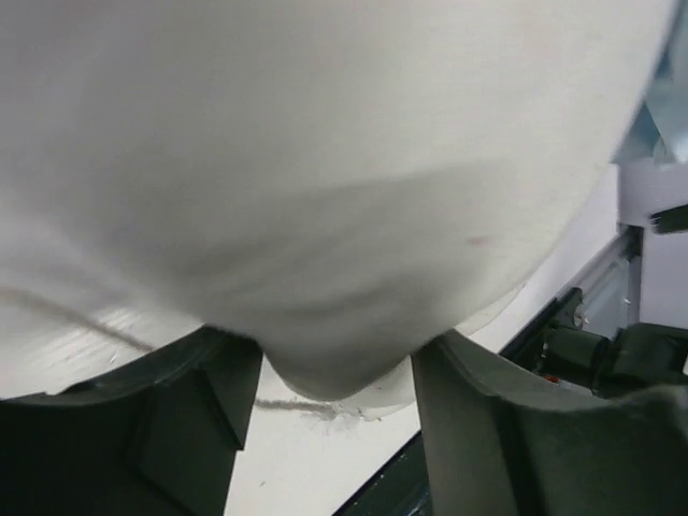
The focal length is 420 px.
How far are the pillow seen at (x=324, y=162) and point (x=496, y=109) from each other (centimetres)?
5.7 centimeters.

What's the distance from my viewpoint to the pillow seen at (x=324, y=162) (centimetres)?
11.9 centimeters.

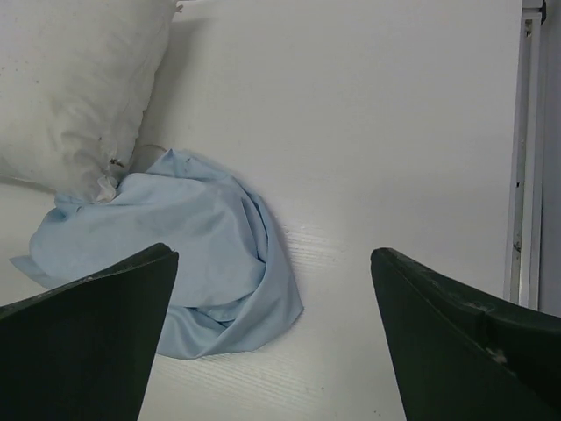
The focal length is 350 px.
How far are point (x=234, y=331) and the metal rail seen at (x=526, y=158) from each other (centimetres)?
41.8 centimeters.

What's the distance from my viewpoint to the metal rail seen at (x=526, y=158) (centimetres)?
42.9 centimeters.

